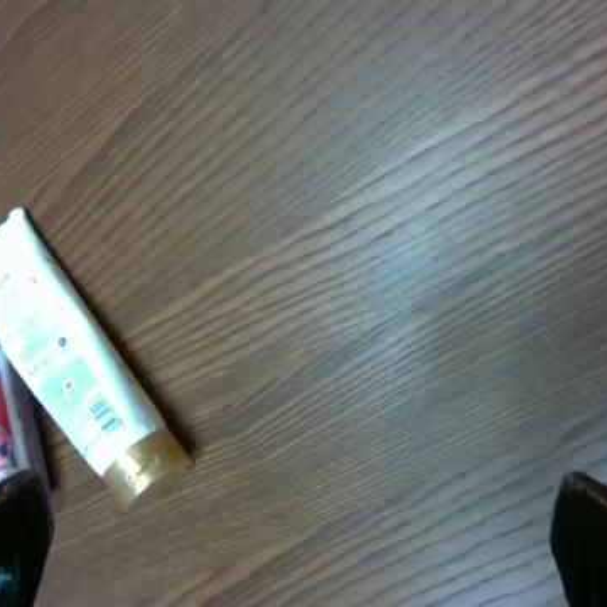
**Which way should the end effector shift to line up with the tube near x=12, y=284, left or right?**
left

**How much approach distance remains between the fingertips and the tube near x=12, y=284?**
0.263 meters

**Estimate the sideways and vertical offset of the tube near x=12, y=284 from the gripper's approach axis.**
left: 0.193 meters / down: 0.070 meters

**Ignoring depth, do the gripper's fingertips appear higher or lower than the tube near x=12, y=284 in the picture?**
lower

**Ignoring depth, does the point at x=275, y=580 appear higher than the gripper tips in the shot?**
no

